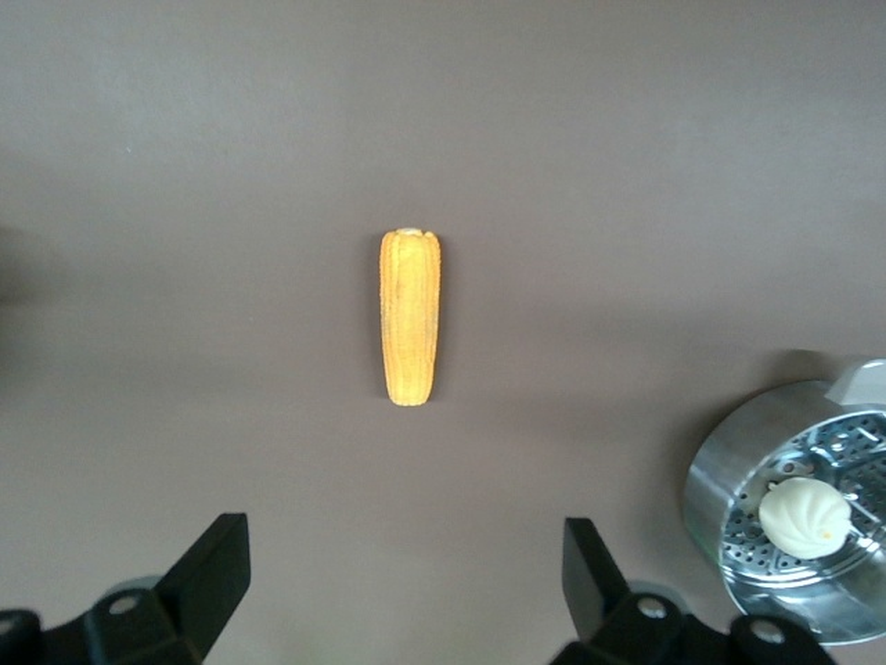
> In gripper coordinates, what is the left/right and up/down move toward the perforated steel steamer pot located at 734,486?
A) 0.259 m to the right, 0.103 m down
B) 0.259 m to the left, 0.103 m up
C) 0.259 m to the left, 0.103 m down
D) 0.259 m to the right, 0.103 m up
A
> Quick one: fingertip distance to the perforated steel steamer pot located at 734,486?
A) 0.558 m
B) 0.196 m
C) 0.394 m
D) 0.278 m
C
